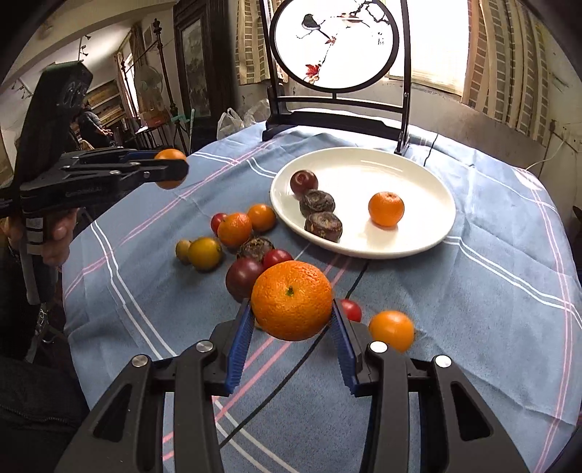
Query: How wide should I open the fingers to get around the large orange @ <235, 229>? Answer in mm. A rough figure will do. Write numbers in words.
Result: forty-two millimetres
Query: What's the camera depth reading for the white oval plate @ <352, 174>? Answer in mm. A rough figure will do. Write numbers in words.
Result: three hundred fifty-two millimetres
